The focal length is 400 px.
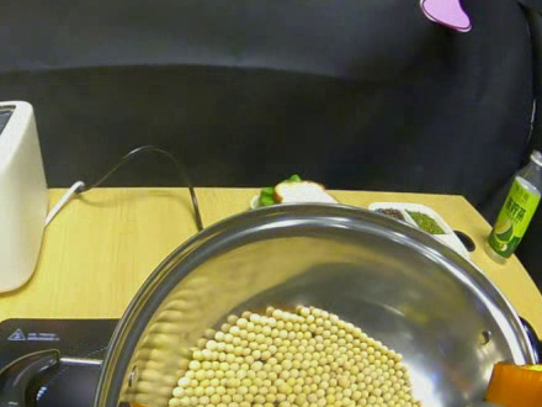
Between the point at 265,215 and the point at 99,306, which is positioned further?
the point at 99,306

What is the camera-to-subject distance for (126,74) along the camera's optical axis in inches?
19.57

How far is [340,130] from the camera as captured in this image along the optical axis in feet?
2.30

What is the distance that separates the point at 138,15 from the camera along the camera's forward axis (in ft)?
1.53

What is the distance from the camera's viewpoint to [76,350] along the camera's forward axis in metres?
0.23

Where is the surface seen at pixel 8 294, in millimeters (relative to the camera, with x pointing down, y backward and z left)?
(101, -304, 246)

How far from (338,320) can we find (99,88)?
45.0 centimetres

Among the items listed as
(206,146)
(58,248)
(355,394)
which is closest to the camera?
(355,394)

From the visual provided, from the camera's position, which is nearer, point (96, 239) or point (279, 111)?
point (96, 239)

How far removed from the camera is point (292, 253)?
0.23 meters

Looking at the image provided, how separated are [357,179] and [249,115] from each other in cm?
28.2

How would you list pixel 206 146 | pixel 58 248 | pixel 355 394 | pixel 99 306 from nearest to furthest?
pixel 355 394 → pixel 99 306 → pixel 58 248 → pixel 206 146

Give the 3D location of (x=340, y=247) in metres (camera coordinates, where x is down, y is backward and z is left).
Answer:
(0.029, -0.246, -0.045)

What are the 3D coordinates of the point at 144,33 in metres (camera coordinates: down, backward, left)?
(-0.267, -0.483, 0.146)

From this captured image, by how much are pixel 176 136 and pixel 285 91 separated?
0.20m

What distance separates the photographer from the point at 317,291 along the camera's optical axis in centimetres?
25.1

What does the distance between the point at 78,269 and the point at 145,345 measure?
25.7 centimetres

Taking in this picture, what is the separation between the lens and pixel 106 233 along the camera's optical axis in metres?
0.43

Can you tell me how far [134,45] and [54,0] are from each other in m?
0.13

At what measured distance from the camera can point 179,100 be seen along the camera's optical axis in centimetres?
55.1

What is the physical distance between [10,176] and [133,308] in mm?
212

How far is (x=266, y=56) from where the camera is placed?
575mm

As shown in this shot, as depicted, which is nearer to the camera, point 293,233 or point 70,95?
point 293,233
